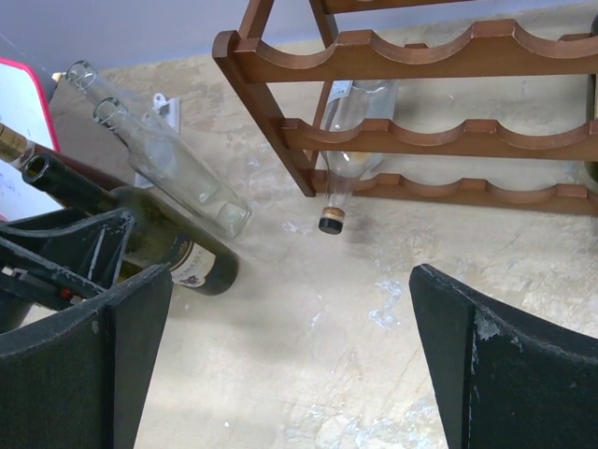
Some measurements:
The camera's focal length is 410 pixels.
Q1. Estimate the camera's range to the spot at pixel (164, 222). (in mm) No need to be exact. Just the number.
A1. 417

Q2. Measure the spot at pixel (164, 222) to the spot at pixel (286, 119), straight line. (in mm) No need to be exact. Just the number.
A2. 168

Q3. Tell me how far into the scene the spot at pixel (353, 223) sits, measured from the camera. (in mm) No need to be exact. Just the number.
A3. 533

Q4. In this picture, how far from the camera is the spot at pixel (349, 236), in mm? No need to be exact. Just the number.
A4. 528

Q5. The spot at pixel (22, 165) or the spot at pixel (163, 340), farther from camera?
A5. spot at pixel (163, 340)

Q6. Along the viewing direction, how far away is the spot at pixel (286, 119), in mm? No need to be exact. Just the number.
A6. 439

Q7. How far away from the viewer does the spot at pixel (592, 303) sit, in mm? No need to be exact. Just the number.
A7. 412

